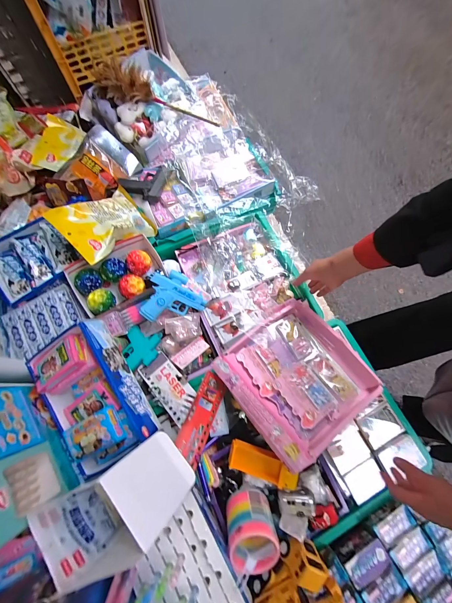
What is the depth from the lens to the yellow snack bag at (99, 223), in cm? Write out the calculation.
Edge pixels: (43, 214), (154, 234)
True size across the line of sight ≈ 27.3 cm
Size in pixels = √((154 - 43)² + (234 - 214)²) = 113 px
Focal length ≈ 250 px
Distance from the camera = focal length · true size / size in pixels = 250 · 27.3 / 113 = 60.4 cm
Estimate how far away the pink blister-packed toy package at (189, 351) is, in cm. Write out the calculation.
Edge pixels: (175, 365), (205, 341)
True size across the line of sight ≈ 9.3 cm
Size in pixels = √((205 - 175)² + (365 - 341)²) = 38 px
Distance from the camera = focal length · true size / size in pixels = 250 · 9.3 / 38 = 61.2 cm
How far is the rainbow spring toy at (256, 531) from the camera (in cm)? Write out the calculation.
Edge pixels: (249, 486), (254, 575)
True size across the line of sight ≈ 16.9 cm
Size in pixels = √((254 - 249)² + (575 - 486)²) = 89 px
Distance from the camera = focal length · true size / size in pixels = 250 · 16.9 / 89 = 47.5 cm
